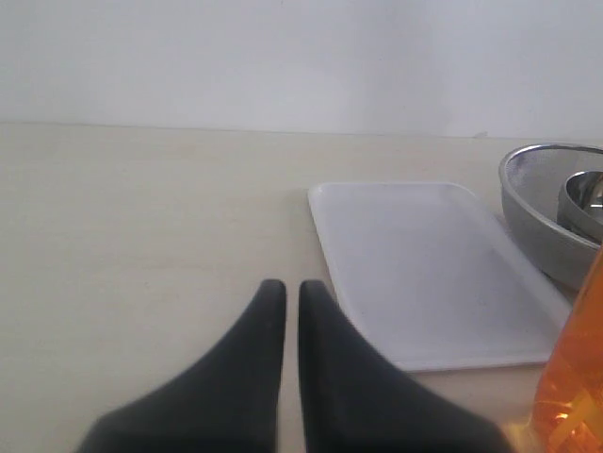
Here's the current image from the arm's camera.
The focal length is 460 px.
point x=494, y=423 camera depth - 29 cm
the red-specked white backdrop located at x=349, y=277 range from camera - Red-specked white backdrop not visible
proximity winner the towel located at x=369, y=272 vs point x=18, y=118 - Not in view
tray pixel - x=425, y=264
farther one between point x=43, y=150 and point x=431, y=339 - Point x=43, y=150
steel bowl position in the image - x=537, y=216
